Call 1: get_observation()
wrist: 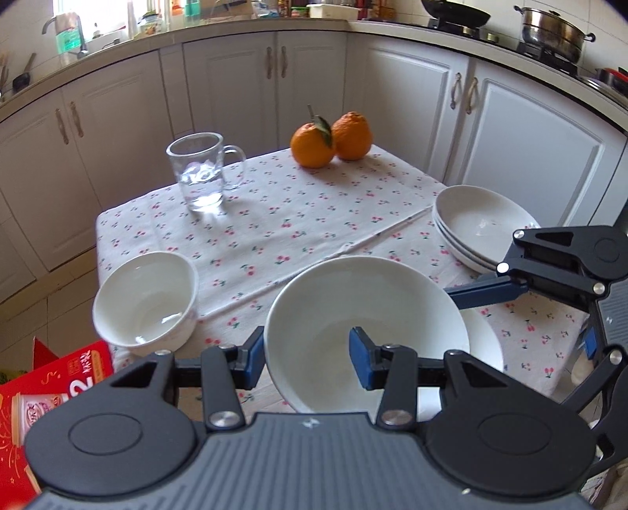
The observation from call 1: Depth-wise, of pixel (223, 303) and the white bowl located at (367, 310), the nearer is the white bowl located at (367, 310).
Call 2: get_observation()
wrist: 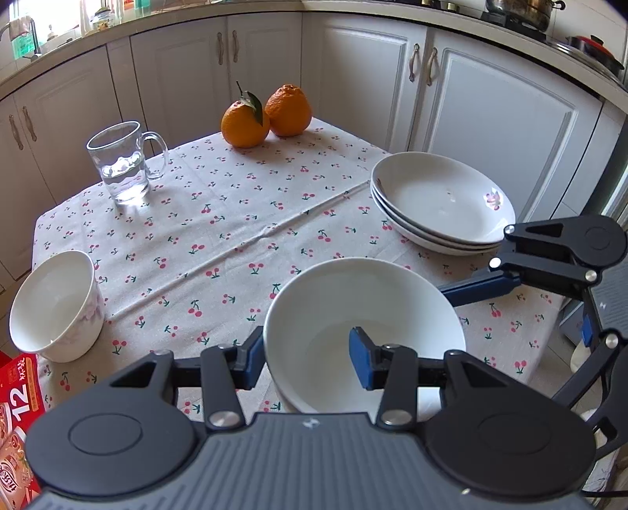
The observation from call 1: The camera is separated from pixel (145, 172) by 961 millimetres.
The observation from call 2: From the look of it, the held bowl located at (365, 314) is 178 millimetres from the camera.
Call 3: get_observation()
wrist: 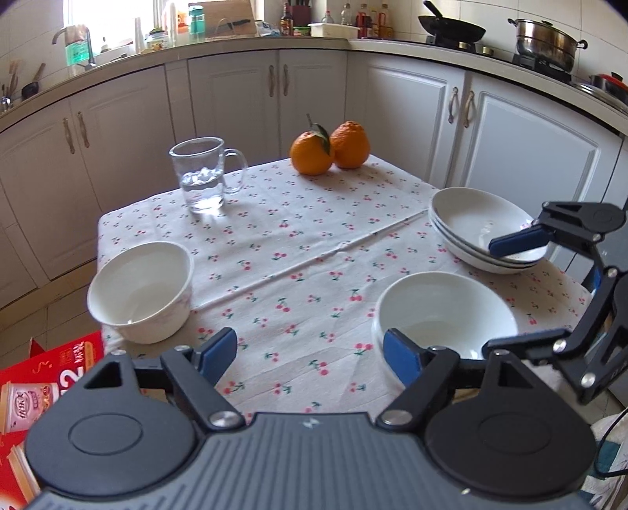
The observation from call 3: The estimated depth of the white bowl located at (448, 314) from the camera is 244 millimetres.
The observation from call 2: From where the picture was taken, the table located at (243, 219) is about 319 millimetres away.
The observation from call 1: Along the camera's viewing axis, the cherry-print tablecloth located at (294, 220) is 387 millimetres out.
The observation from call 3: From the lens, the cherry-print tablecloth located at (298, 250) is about 348 millimetres away.
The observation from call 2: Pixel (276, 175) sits 385 millimetres from the camera.
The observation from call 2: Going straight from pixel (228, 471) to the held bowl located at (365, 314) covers 145 millimetres.
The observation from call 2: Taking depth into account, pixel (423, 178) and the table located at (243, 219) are 240 millimetres apart.
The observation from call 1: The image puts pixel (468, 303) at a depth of 150 millimetres.
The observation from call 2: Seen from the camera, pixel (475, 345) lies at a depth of 223 millimetres.
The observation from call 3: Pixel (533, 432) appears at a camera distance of 41 millimetres.
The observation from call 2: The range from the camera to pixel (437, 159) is 360 millimetres.
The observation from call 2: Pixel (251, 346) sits 119 millimetres from the camera.
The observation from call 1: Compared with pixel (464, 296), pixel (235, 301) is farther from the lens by 146 millimetres.
